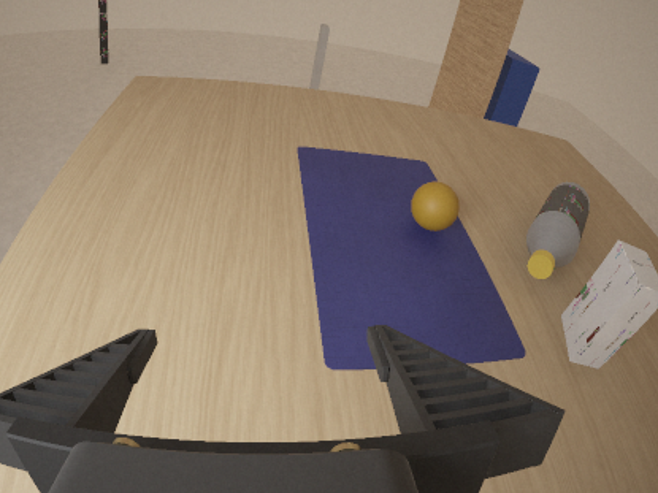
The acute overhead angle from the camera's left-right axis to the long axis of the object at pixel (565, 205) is 49 degrees.
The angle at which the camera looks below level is 41 degrees.
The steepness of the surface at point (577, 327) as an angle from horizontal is 90 degrees.
